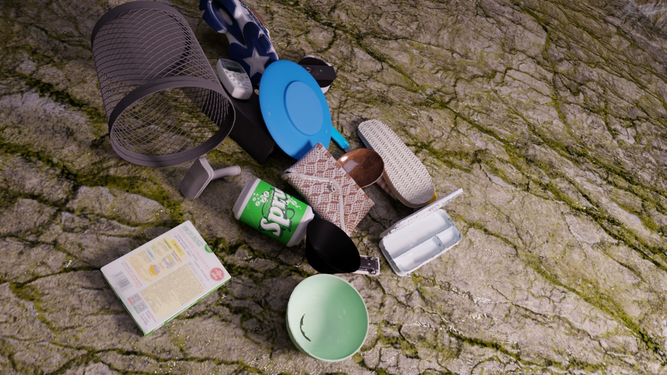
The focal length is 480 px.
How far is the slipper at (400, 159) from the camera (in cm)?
110.7
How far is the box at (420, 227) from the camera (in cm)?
101.8
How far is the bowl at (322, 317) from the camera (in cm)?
84.4
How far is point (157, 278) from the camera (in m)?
0.80
